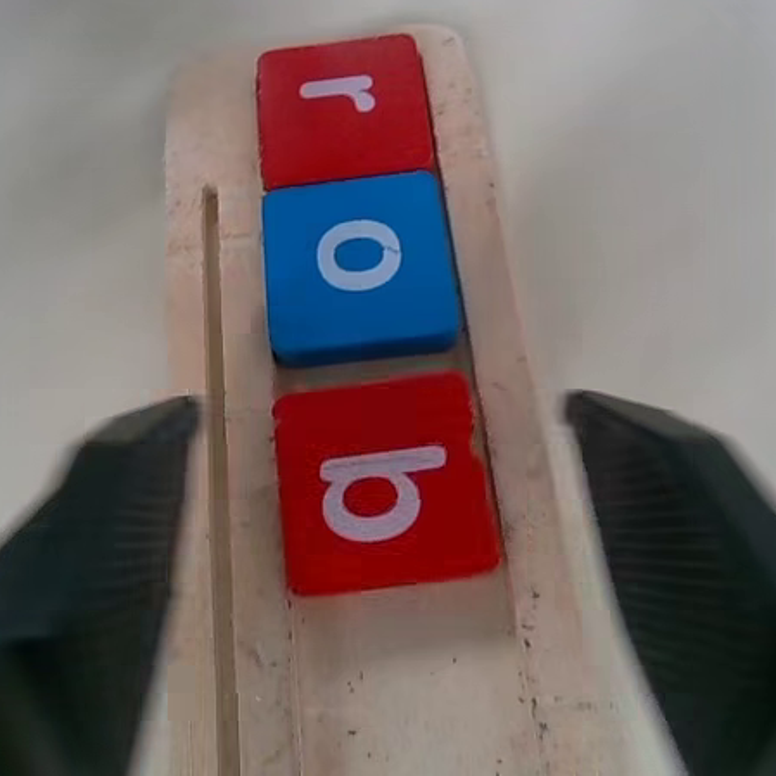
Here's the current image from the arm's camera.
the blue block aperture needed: 32 millimetres
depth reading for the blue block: 117 millimetres
